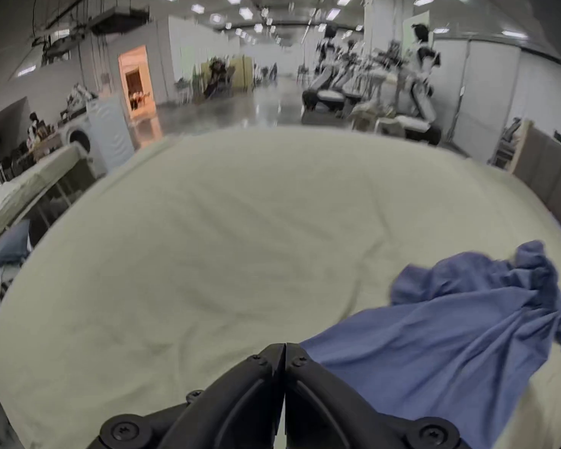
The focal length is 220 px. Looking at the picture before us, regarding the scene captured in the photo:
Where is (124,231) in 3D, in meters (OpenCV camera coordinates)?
(-0.303, 0.005, 0.351)

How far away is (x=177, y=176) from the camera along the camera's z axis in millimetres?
513

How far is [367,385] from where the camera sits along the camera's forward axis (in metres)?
0.137

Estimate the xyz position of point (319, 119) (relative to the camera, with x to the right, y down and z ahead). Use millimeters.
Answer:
(557, -1550, 2930)

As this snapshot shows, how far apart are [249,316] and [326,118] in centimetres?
331.1

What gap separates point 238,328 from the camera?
211 mm

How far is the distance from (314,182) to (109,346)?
0.458m

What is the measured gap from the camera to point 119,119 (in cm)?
181.9

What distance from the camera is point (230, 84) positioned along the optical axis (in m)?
5.713

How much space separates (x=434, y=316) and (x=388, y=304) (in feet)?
0.196

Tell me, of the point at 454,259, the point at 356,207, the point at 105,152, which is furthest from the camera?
the point at 105,152

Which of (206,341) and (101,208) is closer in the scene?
(206,341)

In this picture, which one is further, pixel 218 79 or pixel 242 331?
pixel 218 79

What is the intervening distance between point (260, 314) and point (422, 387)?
0.194m

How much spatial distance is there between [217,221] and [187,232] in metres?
0.054

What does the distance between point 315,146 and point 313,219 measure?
37.4 centimetres

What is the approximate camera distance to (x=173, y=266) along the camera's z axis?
11.05 inches

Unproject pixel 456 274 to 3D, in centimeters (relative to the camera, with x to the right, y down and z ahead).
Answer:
(25.4, 6.4, 23.9)

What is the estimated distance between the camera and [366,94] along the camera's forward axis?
387.0 cm

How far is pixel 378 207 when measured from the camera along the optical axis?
38.5cm

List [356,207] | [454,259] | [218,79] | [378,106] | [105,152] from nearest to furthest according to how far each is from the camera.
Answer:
[454,259]
[356,207]
[378,106]
[105,152]
[218,79]

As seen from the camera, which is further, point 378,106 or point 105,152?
point 105,152

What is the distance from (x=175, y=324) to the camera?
213 mm
